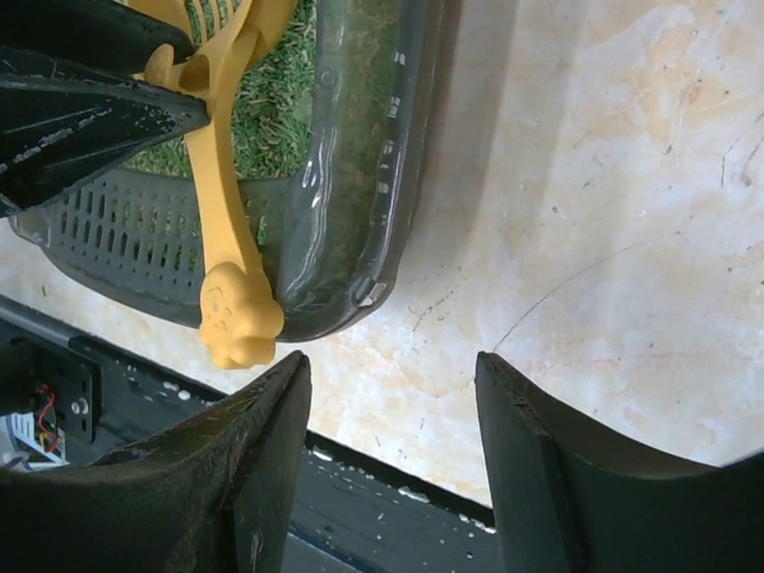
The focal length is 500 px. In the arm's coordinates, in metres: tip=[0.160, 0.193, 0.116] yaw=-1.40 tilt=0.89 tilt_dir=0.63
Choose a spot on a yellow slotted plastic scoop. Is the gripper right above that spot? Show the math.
Yellow slotted plastic scoop: at (242, 317)
Spot straight below the gripper: (504, 315)
Offset right in the image ~ -0.072 m
Offset up in the image ~ 0.007 m
Image right, in the arm's axes = (cos(yaw), sin(yaw)) = (cos(-1.40), sin(-1.40)) = (0.170, -0.985)
Image up, in the arm's axes = (-sin(yaw), cos(yaw)) = (0.985, 0.170)
Move = offset right * image right + offset up * image up = -0.072 * (0.170, -0.985) + 0.007 * (0.985, 0.170) = (-0.005, 0.072) m
New position = tip + move = (0.160, 0.193) + (-0.005, 0.072) = (0.155, 0.265) m
Length of the move = sqrt((-0.005)**2 + 0.072**2) = 0.072 m
Lined up (within 0.02 m)? 0.072 >= 0.02, so no
